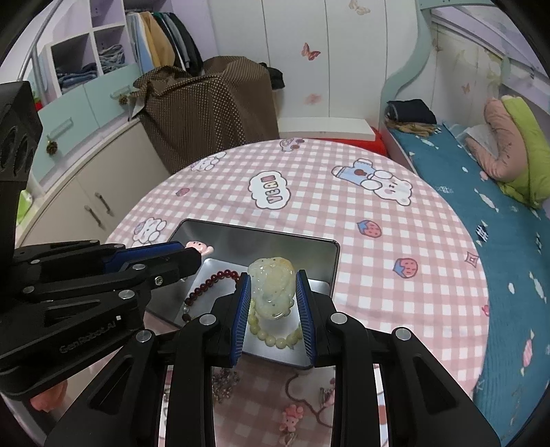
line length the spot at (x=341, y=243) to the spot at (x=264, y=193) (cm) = 13.9
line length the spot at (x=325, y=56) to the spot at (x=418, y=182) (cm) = 129.9
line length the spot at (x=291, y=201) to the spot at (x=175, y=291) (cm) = 19.0
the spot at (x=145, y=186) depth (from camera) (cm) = 88.4
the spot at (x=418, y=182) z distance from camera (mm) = 291
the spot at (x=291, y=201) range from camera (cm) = 29.5
